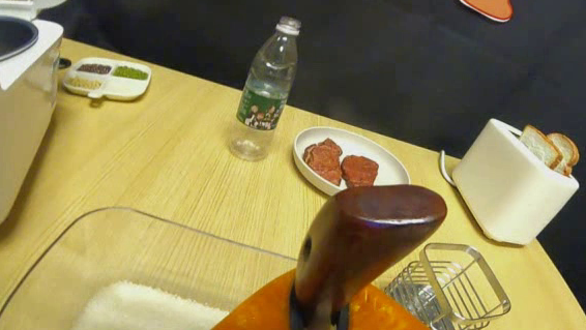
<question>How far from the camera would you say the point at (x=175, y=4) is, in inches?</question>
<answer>It's 25.8 in away.</answer>
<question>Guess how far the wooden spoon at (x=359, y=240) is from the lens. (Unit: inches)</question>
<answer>Maybe 3.1 in.</answer>
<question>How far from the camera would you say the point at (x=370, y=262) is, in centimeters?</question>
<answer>Around 8.4 cm.</answer>
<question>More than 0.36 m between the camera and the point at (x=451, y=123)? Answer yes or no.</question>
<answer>yes</answer>
